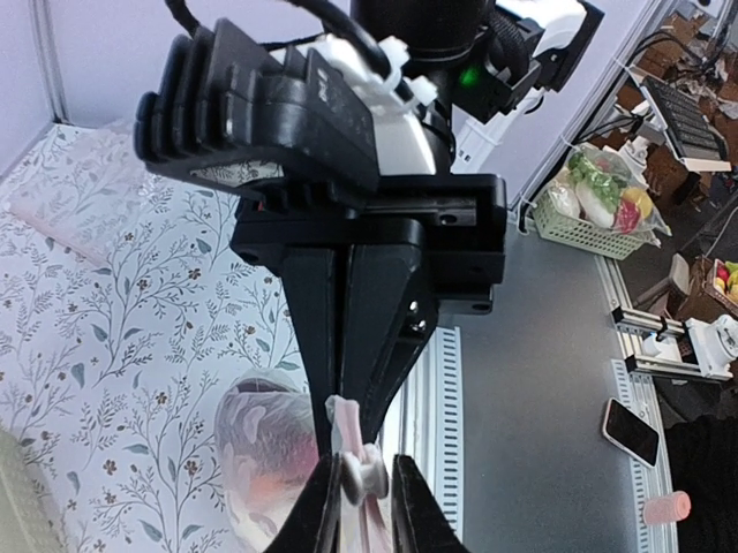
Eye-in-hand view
Q1. Estimate the camera's range to pixel 588,53. Answer in centimeters. Number only.
A1. 49.9

Q2. Of the pink zipper seen at 345,421 and pixel 82,46, which sits deeper in the scene?
A2. pixel 82,46

Q3. In this picture, how far from the camera is the white slider seen at 367,476 (centimeters)? Number only.
A3. 8.0

Q4. If I'm looking through this camera, how far away is pixel 177,449 (centimeters)? Number only.
A4. 37.2

Q5. Could you estimate how far pixel 584,126 is from the camera (centimeters)? Number only.
A5. 59.9

Q6. Depth reading at pixel 626,334 (centimeters)? Number only.
A6. 67.2

